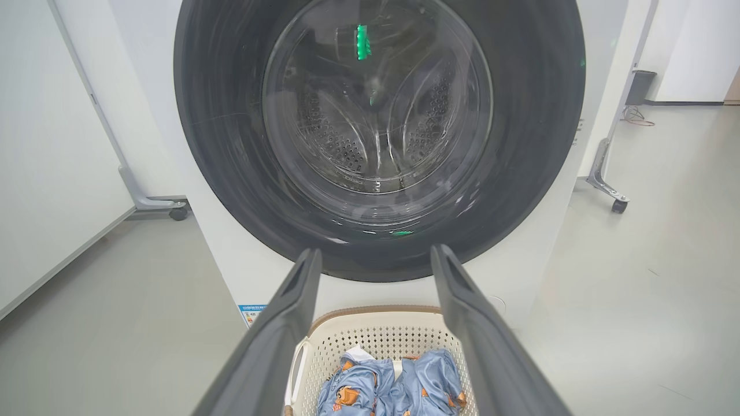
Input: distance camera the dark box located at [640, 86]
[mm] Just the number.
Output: 2475
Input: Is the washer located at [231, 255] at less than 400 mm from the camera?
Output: No
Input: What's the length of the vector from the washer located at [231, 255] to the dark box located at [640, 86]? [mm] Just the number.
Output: 3606
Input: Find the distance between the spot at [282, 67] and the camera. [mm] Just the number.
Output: 355
